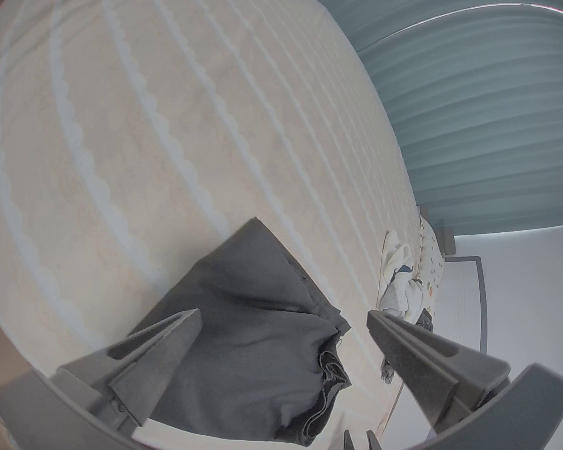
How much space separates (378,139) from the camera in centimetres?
60.6

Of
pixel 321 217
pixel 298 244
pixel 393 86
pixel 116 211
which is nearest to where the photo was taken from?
pixel 116 211

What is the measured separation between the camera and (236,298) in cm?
16.2

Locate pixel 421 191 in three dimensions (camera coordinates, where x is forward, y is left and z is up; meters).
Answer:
(1.288, -1.184, 0.288)

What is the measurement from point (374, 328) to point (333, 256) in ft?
0.73

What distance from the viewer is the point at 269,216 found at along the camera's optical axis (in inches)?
8.57

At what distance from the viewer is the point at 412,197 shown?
0.98 metres

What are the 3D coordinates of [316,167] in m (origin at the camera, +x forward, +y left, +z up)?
(0.293, -0.058, 0.096)

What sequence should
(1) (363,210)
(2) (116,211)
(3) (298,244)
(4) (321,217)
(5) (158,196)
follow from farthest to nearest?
(1) (363,210) → (4) (321,217) → (3) (298,244) → (5) (158,196) → (2) (116,211)

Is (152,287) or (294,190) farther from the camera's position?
(294,190)

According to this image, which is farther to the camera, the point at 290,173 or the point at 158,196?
the point at 290,173

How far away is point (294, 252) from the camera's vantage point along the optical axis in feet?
0.79

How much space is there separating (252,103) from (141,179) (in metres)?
0.17

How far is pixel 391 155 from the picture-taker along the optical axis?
710mm

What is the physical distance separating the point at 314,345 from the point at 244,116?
0.32m

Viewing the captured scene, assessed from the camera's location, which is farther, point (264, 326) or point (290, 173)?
point (290, 173)

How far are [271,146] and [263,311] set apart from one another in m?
0.20

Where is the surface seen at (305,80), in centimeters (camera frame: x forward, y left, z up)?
(30.9, -4.9, 29.8)

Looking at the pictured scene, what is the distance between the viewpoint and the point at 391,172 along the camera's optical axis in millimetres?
662

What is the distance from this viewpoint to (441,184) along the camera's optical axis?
1.14 m

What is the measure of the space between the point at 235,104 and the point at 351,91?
50.1cm

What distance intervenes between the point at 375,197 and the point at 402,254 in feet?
0.58

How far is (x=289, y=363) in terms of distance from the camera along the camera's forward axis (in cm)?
19.6
